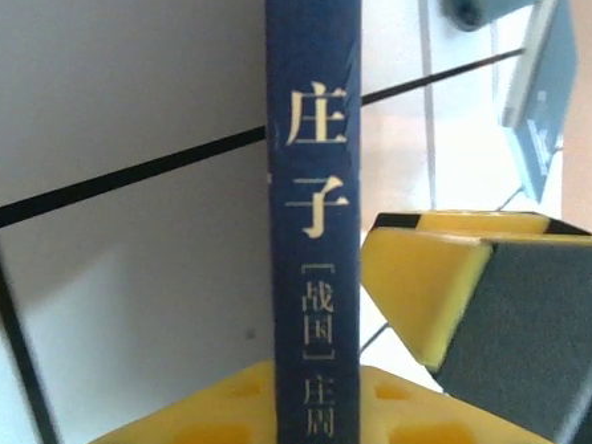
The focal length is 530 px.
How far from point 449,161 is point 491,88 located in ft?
0.250

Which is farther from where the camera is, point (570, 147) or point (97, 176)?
point (570, 147)

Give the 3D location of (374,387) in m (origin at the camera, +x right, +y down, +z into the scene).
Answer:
(0.012, 0.026, 0.082)

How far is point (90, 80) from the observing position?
0.112 m

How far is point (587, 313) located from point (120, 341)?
4.21 inches

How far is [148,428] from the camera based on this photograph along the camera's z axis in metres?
0.070

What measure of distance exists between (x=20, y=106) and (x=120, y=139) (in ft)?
0.075

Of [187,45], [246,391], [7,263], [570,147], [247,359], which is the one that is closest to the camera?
[246,391]

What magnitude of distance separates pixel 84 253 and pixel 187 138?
39 mm

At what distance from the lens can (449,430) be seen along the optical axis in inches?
2.72

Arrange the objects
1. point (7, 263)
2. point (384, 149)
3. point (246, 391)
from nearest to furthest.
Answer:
point (246, 391), point (7, 263), point (384, 149)

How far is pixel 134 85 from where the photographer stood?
0.121m

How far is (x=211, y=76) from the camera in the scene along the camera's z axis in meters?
0.139

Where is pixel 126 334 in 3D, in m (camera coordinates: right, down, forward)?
(-0.040, 0.027, 0.127)

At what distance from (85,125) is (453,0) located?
0.200 m

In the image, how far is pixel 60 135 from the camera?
108mm

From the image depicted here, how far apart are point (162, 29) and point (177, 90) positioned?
0.048 feet

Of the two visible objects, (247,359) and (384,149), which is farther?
(384,149)

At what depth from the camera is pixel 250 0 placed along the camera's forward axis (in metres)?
0.147

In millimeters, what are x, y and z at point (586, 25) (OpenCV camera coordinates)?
(282, -191, 493)

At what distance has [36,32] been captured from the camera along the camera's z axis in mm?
102

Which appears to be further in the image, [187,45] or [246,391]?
[187,45]

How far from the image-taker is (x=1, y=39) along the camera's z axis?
97 millimetres
